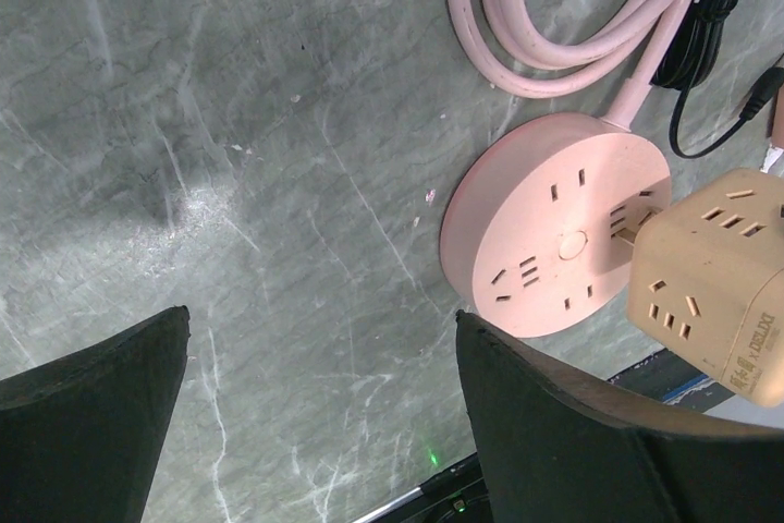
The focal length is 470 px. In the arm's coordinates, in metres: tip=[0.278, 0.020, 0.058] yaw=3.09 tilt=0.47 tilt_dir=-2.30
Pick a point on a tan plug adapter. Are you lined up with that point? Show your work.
Tan plug adapter: at (714, 304)
Going straight down, the gripper lands at: (286, 245)
Error right in the image ≈ 0.127 m
Error up in the image ≈ 0.002 m
Image right, in the arm's axes = (cos(yaw), sin(yaw)) = (cos(3.09), sin(3.09)) = (-0.999, 0.052)
Image up, in the arm's axes = (-sin(yaw), cos(yaw)) = (-0.052, -0.999)
Move = error right · image right + error up · image up = 0.127 · (-0.999, 0.052) + 0.002 · (-0.052, -0.999) = (-0.127, 0.005) m
Target = tip + move = (0.278, 0.020) + (-0.127, 0.005) = (0.151, 0.025) m
Distance to move = √((-0.127)² + 0.005²) = 0.127 m
Lined up (within 0.02 m)? 0.127 ≥ 0.02, so no
